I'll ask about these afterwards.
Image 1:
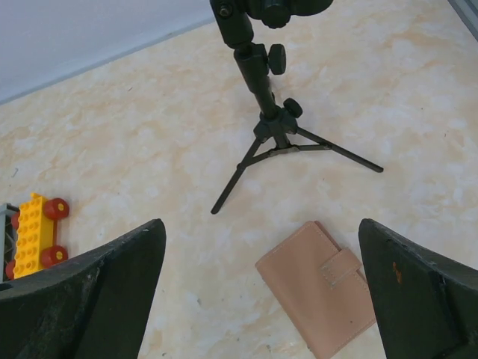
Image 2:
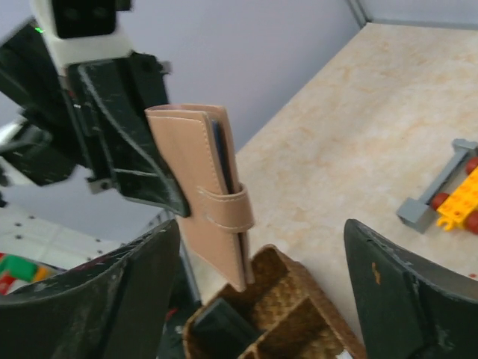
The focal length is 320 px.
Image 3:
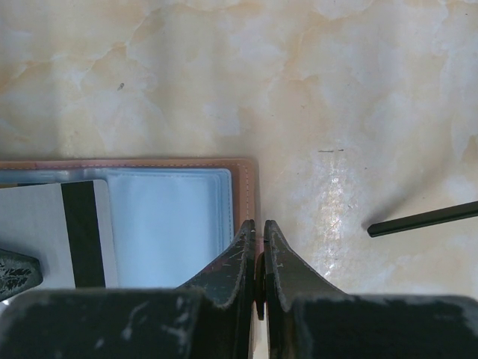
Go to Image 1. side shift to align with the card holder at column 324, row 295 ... right by 52 millimeters
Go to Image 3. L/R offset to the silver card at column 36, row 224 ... left by 102 millimeters
